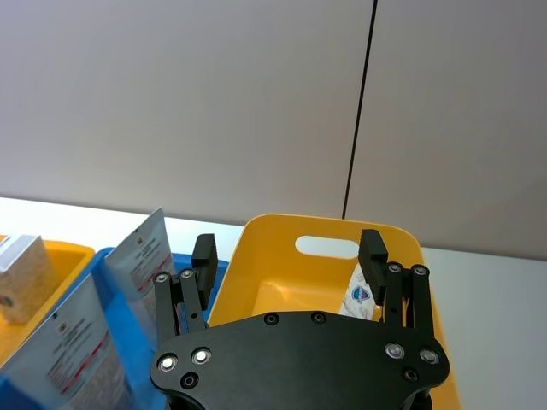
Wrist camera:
1. Estimate how far from the lens the point at [439, 250] is.
Its depth is about 53.5 cm.
2. Estimate how far from the lens the point at [60, 384] is.
Its depth is about 23.6 cm.
3. Estimate how far from the lens the point at [493, 327] is.
Its depth is about 42.4 cm.
4. Estimate how far from the lens the point at [372, 210] is.
Its depth is about 53.1 cm.
5. Estimate how far from the lens the point at [254, 381] is.
Its depth is about 10.0 cm.
6. Estimate how far from the lens the point at [387, 131] is.
Its depth is about 45.2 cm.
